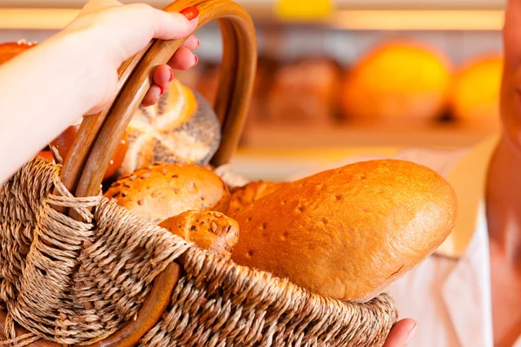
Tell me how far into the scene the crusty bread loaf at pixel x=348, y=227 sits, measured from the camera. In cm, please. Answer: 80.9
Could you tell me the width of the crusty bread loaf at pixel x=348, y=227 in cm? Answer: 11.9
